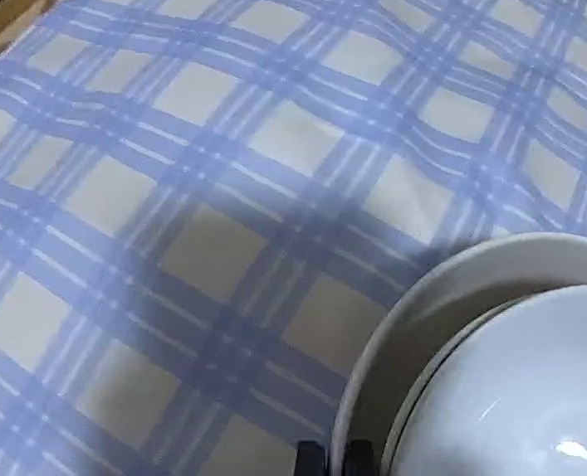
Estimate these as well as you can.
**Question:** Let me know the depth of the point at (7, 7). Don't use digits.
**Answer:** fourteen inches

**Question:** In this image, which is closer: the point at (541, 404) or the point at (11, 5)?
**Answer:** the point at (541, 404)

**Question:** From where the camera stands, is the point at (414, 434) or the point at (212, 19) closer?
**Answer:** the point at (414, 434)

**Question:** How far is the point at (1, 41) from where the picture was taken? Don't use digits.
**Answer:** ten inches

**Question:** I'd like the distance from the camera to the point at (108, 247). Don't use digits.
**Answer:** seven inches

